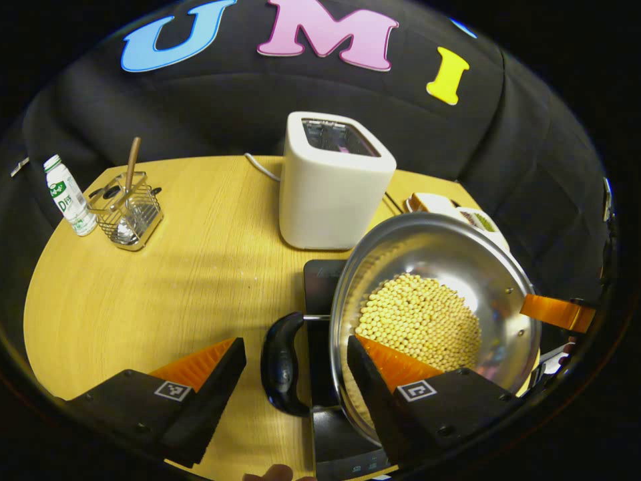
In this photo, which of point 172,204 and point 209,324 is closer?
point 209,324

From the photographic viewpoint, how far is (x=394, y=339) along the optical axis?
0.180 m

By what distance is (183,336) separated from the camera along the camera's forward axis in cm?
19.2

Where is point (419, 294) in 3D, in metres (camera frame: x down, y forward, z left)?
(0.067, 0.219, -0.113)

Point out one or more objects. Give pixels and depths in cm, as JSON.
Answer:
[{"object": "white toaster", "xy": [333, 180], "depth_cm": 20.6}, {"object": "dark induction cooktop", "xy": [318, 284], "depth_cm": 21.6}, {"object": "steel pot", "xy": [437, 300], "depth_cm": 21.7}, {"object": "round wooden desk", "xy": [169, 280], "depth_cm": 23.6}]

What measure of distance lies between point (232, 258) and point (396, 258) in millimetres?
213

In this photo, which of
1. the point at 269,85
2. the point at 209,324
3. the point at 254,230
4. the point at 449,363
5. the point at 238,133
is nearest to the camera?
the point at 449,363

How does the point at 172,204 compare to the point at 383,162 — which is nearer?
the point at 383,162

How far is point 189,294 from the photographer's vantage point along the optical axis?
0.232 m

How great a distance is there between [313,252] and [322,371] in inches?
7.65

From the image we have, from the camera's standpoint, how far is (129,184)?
22.4cm

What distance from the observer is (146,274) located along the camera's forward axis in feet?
0.758

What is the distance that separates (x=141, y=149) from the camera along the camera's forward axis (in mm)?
428

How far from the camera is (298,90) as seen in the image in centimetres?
42.6

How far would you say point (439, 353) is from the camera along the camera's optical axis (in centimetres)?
17.1

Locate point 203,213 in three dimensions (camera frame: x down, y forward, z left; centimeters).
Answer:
(-5.4, 33.2, 20.1)

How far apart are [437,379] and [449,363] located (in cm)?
14.9

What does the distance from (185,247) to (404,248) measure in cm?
29.7
